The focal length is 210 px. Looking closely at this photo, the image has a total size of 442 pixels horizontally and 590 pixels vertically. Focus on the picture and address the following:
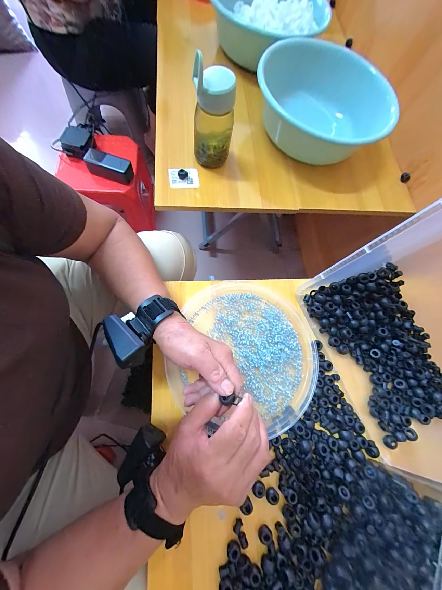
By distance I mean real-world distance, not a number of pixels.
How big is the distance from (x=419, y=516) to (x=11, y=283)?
0.559 m

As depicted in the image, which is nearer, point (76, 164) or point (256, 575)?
point (256, 575)

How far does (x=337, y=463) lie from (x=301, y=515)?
82 mm

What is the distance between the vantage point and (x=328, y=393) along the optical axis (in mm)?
341

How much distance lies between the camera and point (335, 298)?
1.178 feet

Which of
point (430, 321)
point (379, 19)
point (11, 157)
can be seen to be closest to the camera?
point (11, 157)

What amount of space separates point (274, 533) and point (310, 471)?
0.303 ft

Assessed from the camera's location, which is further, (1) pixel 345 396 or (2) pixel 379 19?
(2) pixel 379 19

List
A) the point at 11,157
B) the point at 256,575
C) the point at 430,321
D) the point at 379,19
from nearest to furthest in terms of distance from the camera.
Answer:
the point at 11,157, the point at 256,575, the point at 430,321, the point at 379,19

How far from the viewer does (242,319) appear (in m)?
0.359

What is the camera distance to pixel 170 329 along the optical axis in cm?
25.5

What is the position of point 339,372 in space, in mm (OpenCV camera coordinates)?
(197, 129, 357)

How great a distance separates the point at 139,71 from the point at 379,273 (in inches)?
34.06

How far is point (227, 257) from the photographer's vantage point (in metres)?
0.966

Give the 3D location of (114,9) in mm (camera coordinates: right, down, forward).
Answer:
(-301, -805, 605)

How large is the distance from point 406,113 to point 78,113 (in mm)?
994

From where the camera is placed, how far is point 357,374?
0.361 m

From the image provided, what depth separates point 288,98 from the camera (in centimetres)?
56.6

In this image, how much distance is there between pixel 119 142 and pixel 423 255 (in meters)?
0.848

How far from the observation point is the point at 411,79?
0.492m

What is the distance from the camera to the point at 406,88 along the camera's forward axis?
0.504m

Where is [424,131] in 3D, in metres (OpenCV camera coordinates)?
(0.537, -0.432, 0.565)

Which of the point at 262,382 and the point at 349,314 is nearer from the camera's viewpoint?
the point at 262,382
